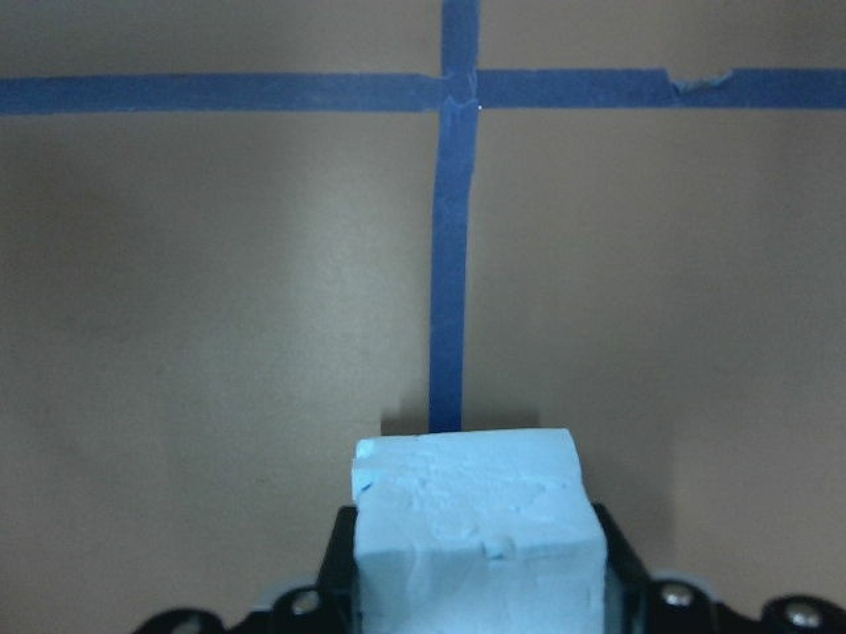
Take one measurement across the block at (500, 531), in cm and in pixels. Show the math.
True span ≈ 5.4 cm
Opposite edges: (356, 531), (602, 531)
Span in the image = 602 - 356 = 246 px
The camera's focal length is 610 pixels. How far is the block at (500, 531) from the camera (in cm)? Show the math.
Distance from the camera = focal length * true span / span in the image = 610 * 5.4 / 246 = 13.4 cm
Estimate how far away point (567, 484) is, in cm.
15.0
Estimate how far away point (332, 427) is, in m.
0.191
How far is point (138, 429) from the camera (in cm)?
19.8
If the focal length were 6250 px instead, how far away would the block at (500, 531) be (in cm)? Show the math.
Distance from the camera = focal length * true span / span in the image = 6250 * 5.4 / 246 = 137.2 cm
